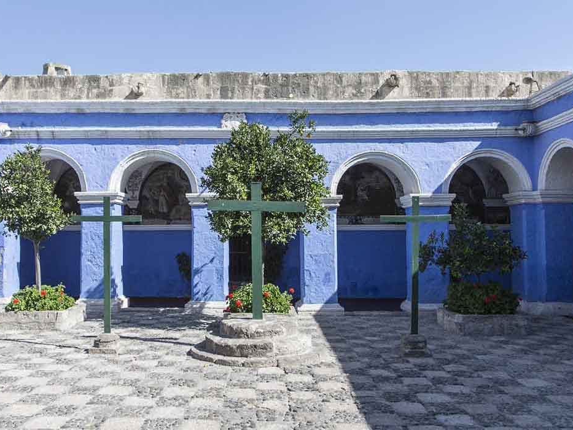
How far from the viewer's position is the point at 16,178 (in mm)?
9989

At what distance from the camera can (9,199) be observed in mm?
9958

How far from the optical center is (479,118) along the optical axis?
504 inches

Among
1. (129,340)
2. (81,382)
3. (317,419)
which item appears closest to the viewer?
(317,419)

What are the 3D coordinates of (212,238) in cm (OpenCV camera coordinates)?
(-176, 54, 1231)

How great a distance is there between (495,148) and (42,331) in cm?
1063

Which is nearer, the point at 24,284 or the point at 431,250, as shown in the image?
the point at 431,250

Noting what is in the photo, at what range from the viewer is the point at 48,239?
48.6ft

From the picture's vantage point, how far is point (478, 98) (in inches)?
507

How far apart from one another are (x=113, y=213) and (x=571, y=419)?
9851 mm

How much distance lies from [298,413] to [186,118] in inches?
340

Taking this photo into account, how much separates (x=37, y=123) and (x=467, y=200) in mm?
11658

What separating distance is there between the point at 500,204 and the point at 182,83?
933cm

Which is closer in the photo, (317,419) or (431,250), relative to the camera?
(317,419)

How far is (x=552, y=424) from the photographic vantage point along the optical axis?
17.1ft

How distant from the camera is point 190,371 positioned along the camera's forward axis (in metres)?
6.99

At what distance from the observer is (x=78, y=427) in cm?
483

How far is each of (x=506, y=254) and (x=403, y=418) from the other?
5.76 metres

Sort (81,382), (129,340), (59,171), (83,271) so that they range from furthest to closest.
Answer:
(59,171)
(83,271)
(129,340)
(81,382)

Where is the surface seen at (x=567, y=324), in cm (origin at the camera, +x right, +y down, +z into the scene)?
(556, 218, 1096)

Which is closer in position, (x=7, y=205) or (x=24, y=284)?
(x=7, y=205)

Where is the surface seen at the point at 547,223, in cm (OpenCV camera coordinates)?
(582, 20, 1233)

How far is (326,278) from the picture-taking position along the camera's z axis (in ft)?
40.8
